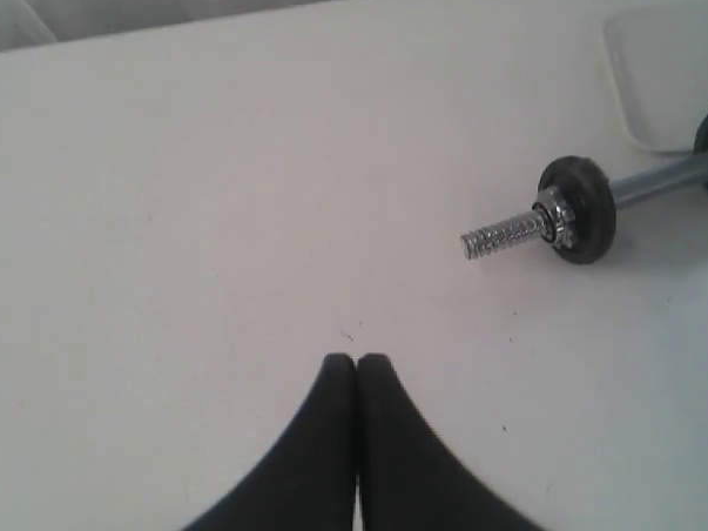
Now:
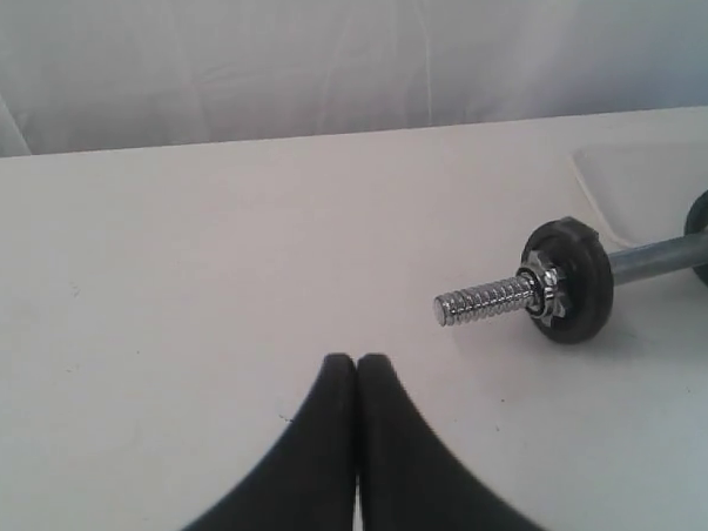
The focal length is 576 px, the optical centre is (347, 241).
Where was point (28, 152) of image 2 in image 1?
[54, 37]
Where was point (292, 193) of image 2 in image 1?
[325, 87]
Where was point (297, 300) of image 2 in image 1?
[342, 218]
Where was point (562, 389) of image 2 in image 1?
[565, 302]
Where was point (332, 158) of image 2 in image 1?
[360, 36]
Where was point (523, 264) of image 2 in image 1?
[538, 197]
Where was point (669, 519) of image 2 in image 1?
[633, 412]
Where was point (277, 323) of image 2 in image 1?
[328, 244]
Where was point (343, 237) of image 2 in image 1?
[377, 144]
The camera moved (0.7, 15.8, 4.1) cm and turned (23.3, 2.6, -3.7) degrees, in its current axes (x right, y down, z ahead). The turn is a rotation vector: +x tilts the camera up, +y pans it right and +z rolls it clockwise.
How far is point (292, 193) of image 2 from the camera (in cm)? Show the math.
In image 1: (325, 87)
Lens distortion: small
Without the rotation = (325, 87) rotated by (-23.3, -2.6, 3.7) degrees = (301, 323)
Disparity in y = 323 - 193 = 130 px
Pixels from centre = 323 - 241 = 82 px
Depth = (focal length * move down - pixels from centre * move ahead) / disparity = (576 * 15.8 - 82 * 4.1) / 130 = (9100.8 - 336.2) / 130 = 8764.6 / 130 = 67.4 cm
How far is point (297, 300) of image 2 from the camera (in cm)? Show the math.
In image 1: (342, 218)
Lens distortion: small
Without the rotation = (342, 218) rotated by (-23.3, -2.6, 3.7) degrees = (308, 461)
Disparity in y = 461 - 300 = 161 px
Pixels from centre = 461 - 241 = 220 px
Depth = (focal length * move down - pixels from centre * move ahead) / disparity = (576 * 15.8 - 220 * 4.1) / 161 = (9100.8 - 902) / 161 = 8198.8 / 161 = 50.9 cm
